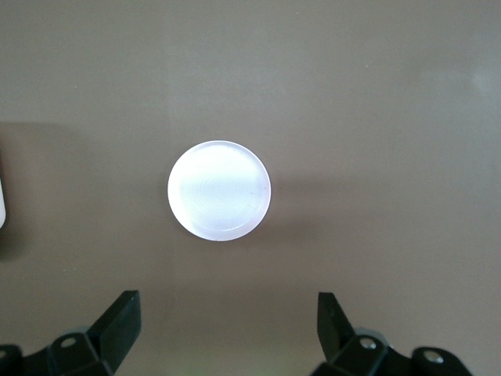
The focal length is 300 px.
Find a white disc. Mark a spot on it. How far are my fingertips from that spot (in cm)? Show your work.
Where the fingertips would meet: at (232, 299), depth ≈ 16.4 cm
White disc: at (220, 187), depth ≈ 55.9 cm
Forward = object depth - fingertip depth = 55.9 - 16.4 = 39.5 cm
Right of the fingertips ≈ -4.8 cm
Down from the fingertips ≈ -6.3 cm
Distance = sqrt(forward^2 + right^2 + down^2) = sqrt(39.5^2 + (-4.8)^2 + (-6.3)^2) = 40.3 cm
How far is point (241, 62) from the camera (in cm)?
52.0
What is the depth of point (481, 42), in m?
0.527
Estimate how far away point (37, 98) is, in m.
0.520
